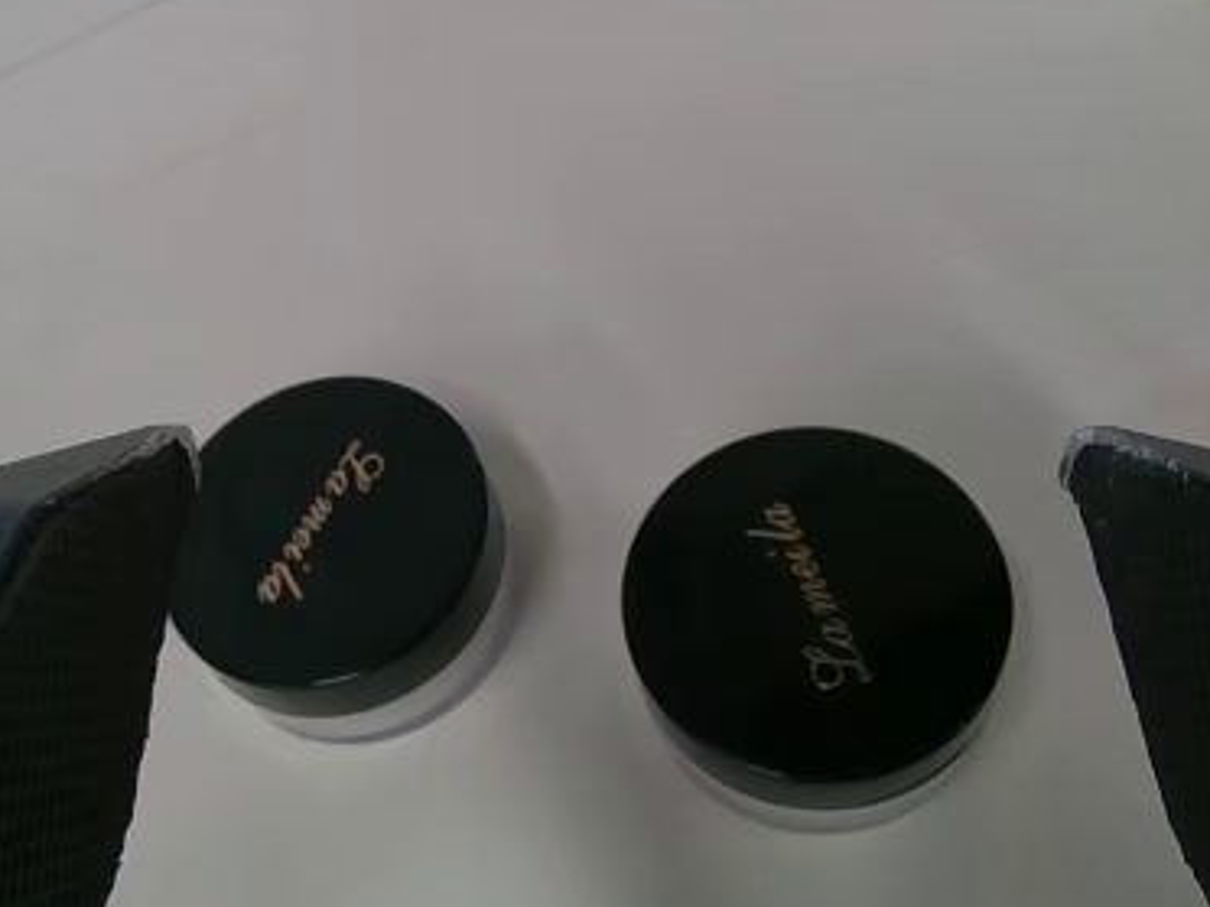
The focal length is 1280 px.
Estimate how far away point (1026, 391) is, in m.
0.207
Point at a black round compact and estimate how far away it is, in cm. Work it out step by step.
Location: (814, 583)
Opposite edges: (676, 481), (954, 759)
Size in pixels = sqrt((954 - 676)^2 + (759 - 481)^2) = 393 px
Real size: about 5.1 cm
Distance from the camera = focal length * real size / size in pixels = 1280 * 5.1 / 393 = 16.6 cm
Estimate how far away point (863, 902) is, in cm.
16.8
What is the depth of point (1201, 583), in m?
0.083
